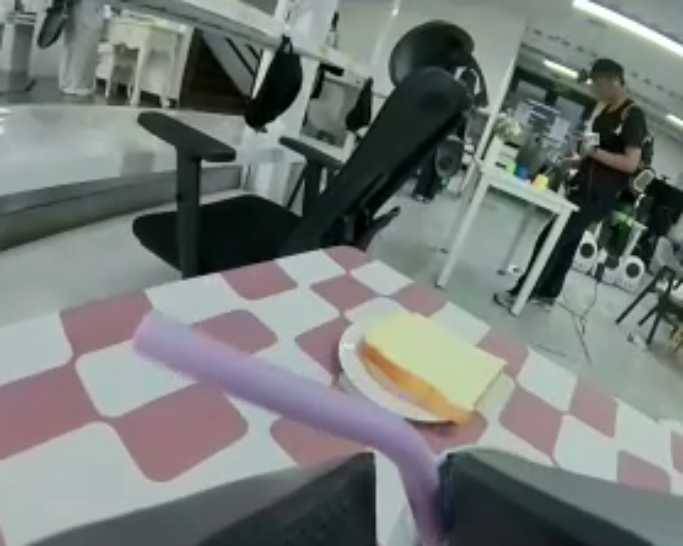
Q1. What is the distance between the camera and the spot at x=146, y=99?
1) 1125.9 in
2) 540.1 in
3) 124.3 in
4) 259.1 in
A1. 3

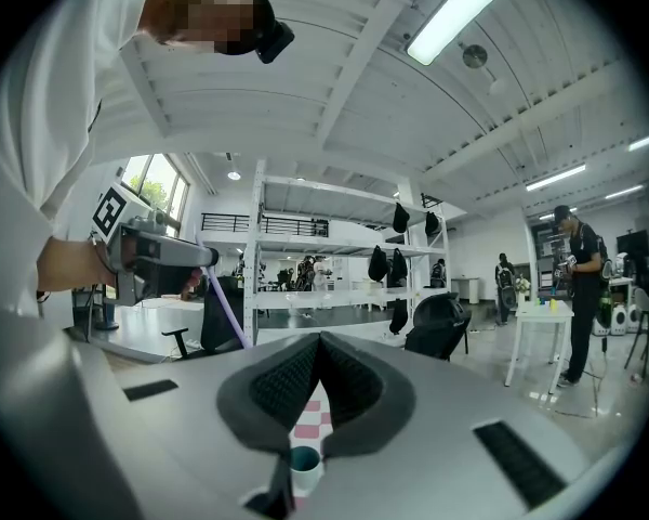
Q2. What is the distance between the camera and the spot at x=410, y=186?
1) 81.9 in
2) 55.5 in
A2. 1

